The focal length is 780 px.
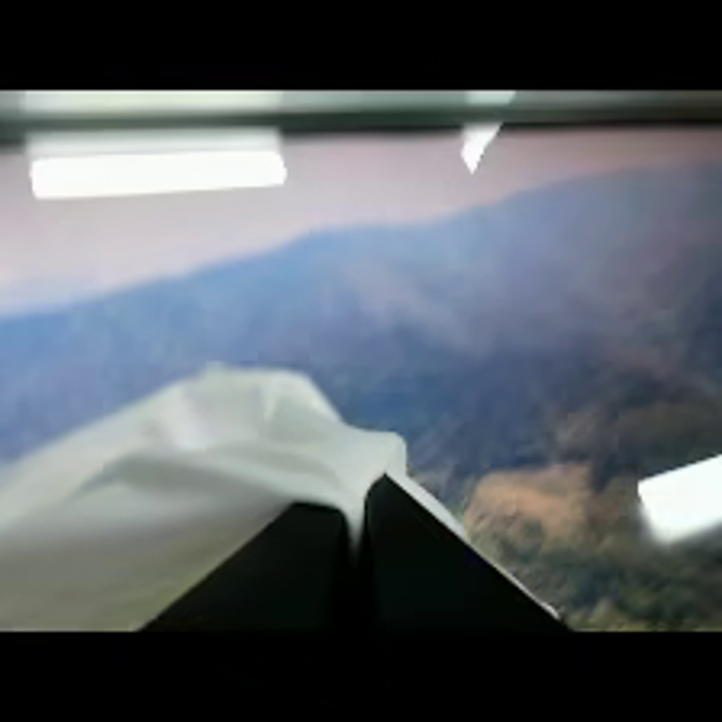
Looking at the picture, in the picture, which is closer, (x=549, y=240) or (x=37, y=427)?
(x=37, y=427)

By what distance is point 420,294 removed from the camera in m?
0.611

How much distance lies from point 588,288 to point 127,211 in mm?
388

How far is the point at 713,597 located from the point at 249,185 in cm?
46.1

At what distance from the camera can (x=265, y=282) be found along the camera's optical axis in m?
0.575

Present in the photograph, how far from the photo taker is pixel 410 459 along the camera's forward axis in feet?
1.723

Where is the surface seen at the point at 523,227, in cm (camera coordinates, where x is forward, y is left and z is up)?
(69.3, -16.8, 13.1)

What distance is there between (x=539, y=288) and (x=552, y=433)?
142 mm

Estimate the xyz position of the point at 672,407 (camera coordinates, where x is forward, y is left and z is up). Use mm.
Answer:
(623, -270, -28)

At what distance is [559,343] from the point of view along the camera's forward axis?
62.3 cm

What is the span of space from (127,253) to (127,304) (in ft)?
0.150

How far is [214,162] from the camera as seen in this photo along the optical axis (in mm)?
633

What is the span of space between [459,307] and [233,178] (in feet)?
0.688

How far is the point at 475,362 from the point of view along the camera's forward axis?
23.16 inches

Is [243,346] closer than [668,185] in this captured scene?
Yes

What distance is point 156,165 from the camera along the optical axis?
0.612 m

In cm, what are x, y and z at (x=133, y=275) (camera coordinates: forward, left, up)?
(54.5, 14.2, 6.9)

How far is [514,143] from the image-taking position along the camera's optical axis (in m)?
0.770

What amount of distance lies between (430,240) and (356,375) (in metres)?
0.165

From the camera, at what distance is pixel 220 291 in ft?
1.832
